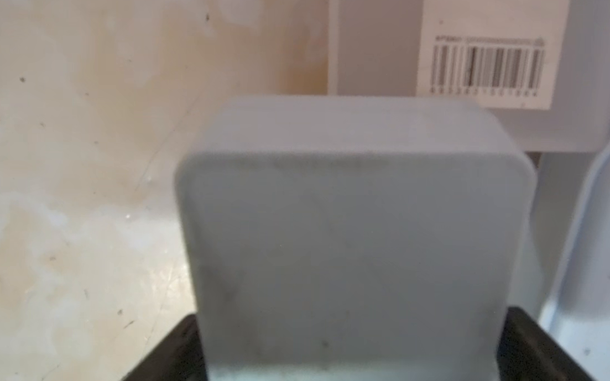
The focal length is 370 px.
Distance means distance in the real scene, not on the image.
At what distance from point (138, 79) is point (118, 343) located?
0.085 metres

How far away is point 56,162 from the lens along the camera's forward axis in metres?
0.121

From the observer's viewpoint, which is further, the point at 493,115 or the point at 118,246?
the point at 118,246

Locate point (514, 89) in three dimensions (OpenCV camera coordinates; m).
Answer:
(0.049, -0.021, 0.079)

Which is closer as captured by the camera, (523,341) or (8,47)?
(523,341)

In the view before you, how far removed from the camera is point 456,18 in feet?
0.242

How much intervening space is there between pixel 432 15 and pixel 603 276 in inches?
3.06

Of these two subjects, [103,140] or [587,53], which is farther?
[103,140]

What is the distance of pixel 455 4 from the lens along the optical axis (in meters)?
0.073

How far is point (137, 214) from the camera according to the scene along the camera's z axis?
4.94 inches

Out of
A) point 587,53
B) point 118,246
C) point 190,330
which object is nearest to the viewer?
point 587,53

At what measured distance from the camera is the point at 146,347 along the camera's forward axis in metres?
0.144

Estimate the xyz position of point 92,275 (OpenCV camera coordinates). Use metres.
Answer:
(-0.067, 0.024, 0.134)

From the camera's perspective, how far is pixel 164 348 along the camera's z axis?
3.68 inches

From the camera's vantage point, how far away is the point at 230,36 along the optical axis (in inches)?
4.06

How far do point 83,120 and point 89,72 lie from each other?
0.045ft

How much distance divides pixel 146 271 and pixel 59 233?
2.8 cm

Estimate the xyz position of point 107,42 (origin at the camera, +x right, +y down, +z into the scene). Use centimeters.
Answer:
(-5.4, -3.9, 10.6)

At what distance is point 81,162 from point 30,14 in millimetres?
40

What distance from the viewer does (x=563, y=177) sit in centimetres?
9.4

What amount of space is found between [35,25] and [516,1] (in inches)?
4.89

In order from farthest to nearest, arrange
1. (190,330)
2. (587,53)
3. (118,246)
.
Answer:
(118,246) → (190,330) → (587,53)

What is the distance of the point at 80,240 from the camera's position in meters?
0.130
